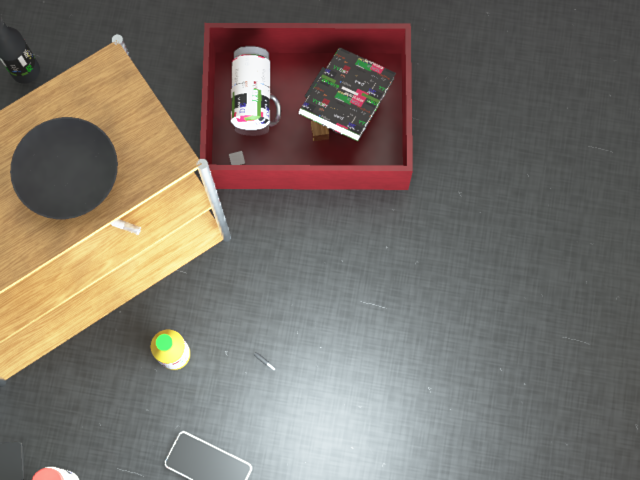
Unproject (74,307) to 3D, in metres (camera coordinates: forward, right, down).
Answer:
(2.184, -0.471, 0.130)

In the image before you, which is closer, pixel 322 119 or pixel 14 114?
pixel 14 114

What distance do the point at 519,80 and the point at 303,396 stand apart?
77.2 centimetres

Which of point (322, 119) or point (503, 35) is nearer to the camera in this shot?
point (322, 119)

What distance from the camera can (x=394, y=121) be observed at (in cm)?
228.0

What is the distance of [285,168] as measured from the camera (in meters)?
2.134

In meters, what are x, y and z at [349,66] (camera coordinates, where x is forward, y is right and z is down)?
(2.201, 0.057, -0.336)

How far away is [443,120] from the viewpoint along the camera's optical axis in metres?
2.283

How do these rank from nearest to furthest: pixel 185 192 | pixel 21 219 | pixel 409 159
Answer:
1. pixel 21 219
2. pixel 185 192
3. pixel 409 159

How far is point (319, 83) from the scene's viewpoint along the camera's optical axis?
216.6 cm

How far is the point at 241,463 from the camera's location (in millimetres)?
2108

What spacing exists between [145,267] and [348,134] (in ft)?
1.544

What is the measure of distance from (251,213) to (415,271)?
341mm

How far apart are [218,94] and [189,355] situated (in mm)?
533

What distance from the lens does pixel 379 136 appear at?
89.47 inches

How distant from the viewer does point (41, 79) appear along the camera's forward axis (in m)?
2.310

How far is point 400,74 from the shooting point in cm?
230.6
